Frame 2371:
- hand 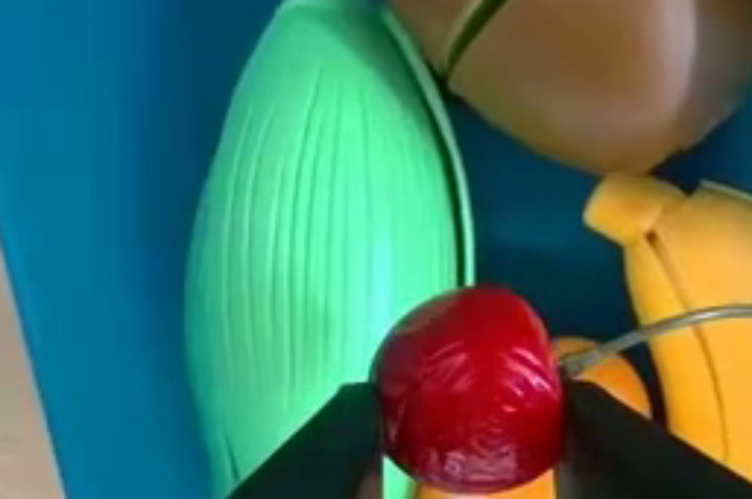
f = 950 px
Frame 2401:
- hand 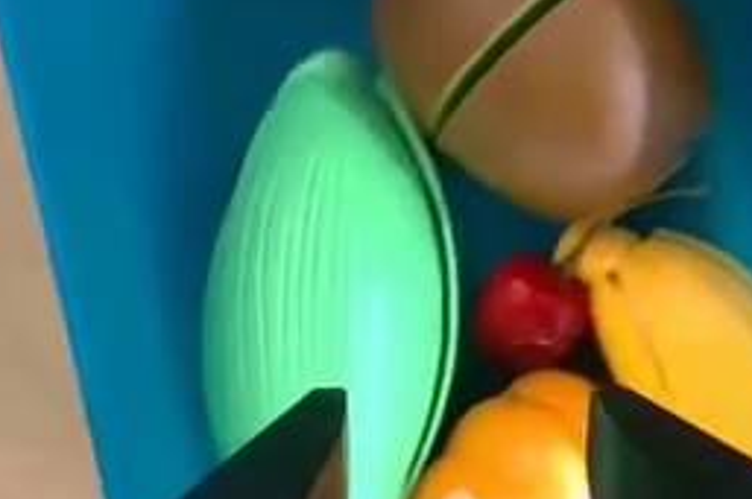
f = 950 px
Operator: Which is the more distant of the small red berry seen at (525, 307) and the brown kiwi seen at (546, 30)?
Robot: The small red berry is more distant.
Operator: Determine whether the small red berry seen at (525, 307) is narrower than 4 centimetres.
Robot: Yes
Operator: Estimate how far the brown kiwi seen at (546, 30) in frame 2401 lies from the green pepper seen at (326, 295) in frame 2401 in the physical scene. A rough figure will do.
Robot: I get 6 centimetres.
